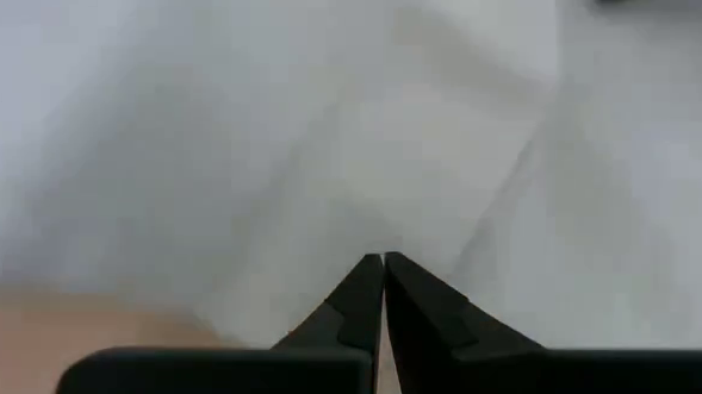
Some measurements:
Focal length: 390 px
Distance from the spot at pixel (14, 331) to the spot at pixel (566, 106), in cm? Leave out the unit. 20.5
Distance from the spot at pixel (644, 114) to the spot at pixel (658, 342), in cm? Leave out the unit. 8.9
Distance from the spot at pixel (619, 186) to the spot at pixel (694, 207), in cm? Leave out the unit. 3.3
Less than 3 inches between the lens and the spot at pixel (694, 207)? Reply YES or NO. NO.
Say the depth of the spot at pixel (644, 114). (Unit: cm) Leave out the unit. 15.7
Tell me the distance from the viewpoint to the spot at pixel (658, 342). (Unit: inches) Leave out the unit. 5.5
